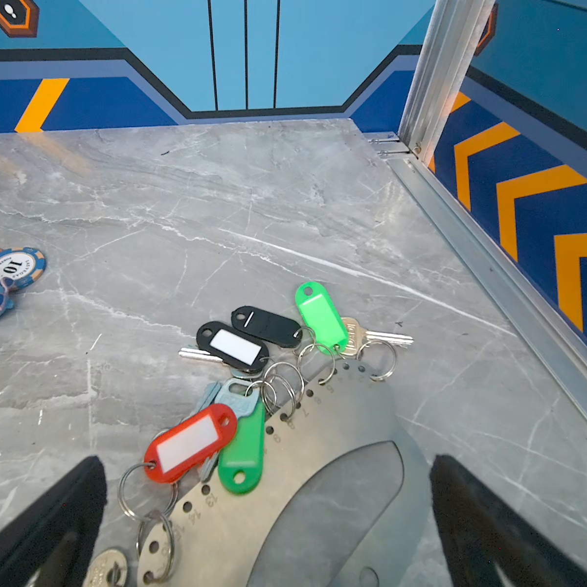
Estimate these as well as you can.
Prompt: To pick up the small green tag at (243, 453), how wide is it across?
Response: Best guess: 1.9 centimetres.

